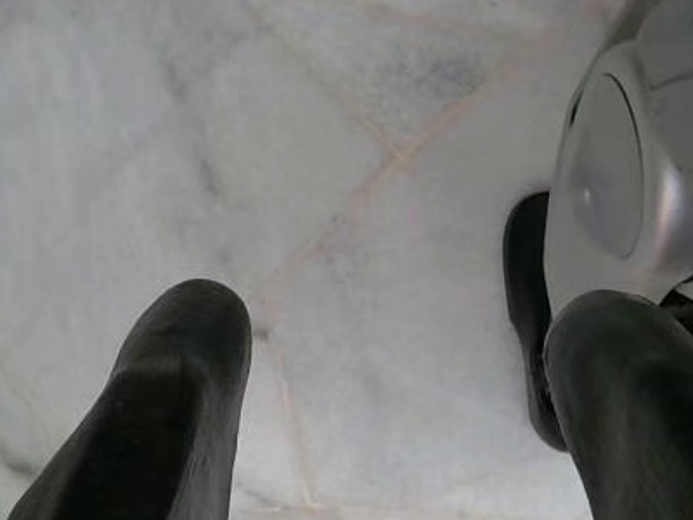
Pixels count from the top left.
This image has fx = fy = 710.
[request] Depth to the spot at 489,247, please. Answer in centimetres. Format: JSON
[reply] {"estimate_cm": 55.9}
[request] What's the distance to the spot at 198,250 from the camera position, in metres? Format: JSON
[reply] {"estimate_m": 0.599}
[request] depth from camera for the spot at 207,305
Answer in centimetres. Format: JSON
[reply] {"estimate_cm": 9.4}
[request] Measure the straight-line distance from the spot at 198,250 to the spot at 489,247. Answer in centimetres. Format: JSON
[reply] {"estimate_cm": 24.0}
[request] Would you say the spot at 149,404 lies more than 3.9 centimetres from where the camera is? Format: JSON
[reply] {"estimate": true}
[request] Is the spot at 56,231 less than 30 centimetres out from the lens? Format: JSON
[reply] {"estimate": false}
